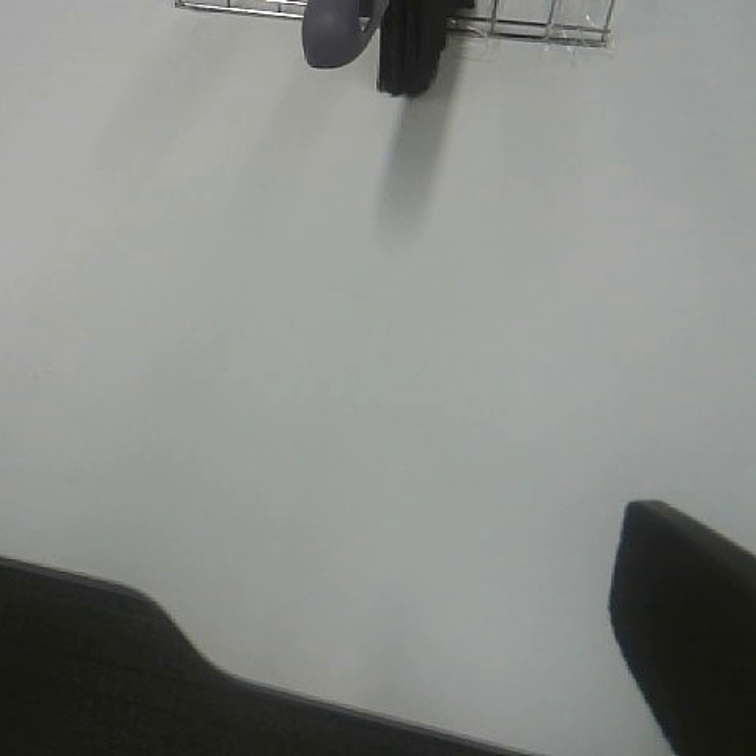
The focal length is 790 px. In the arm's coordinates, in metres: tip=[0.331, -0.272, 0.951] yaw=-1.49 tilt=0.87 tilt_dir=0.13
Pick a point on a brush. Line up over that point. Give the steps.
Brush: at (408, 40)
Spot straight below the gripper: (324, 699)
Offset right in the picture ≈ 0.058 m
Offset up in the picture ≈ 0.368 m
Picture right, in the arm's axes = (cos(yaw), sin(yaw)) = (cos(-1.49), sin(-1.49)) = (0.081, -0.997)
Picture up, in the arm's axes = (-sin(yaw), cos(yaw)) = (0.997, 0.081)
Move = offset right × picture right + offset up × picture up = 0.058 × (0.081, -0.997) + 0.368 × (0.997, 0.081) = (0.372, -0.028) m
Goal = tip + move = (0.331, -0.272) + (0.372, -0.028) = (0.703, -0.300) m
Length of the move = √(0.372² + (-0.028)²) = 0.373 m
Lined up before the move (within 0.02 m)? 0.373 ≥ 0.02, so no
